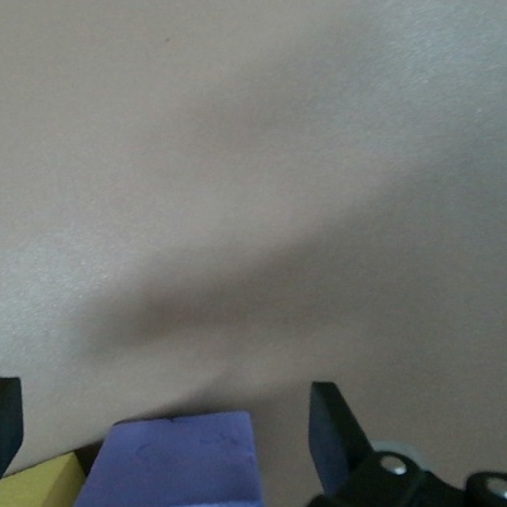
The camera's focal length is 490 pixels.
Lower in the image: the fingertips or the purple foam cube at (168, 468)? The purple foam cube at (168, 468).
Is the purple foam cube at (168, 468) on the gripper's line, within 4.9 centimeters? Yes.
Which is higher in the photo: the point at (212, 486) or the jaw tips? The jaw tips.
